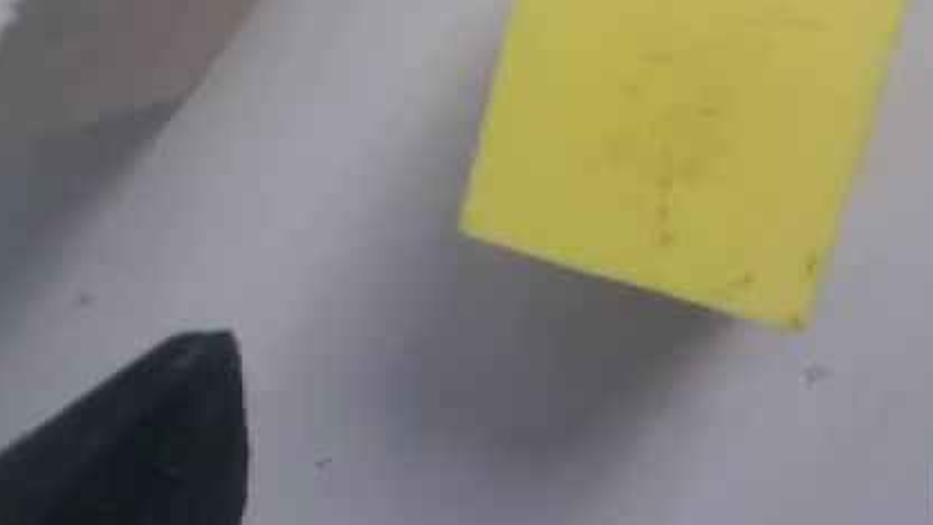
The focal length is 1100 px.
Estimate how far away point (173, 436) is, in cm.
10.0
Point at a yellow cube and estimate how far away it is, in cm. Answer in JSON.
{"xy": [687, 84], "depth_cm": 17.0}
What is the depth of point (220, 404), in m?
0.111
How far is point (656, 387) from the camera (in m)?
0.244
